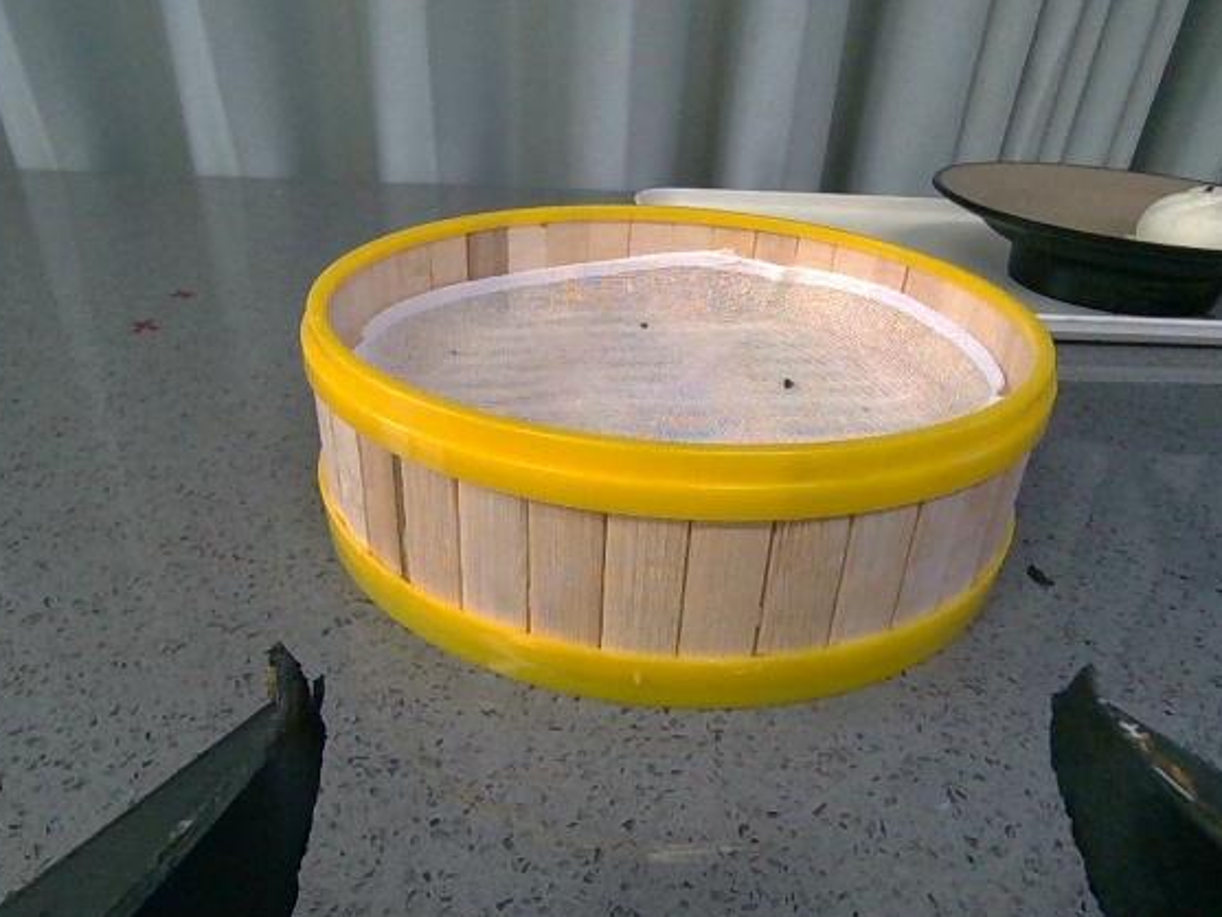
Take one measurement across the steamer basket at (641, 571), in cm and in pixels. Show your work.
Actual size ≈ 17.7 cm
Opposite edges: (320, 435), (1019, 479)
Size in pixels = √((1019 - 320)² + (479 - 435)²) = 700 px
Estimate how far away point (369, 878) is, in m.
0.17
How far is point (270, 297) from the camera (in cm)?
45.1
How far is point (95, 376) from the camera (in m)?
0.36
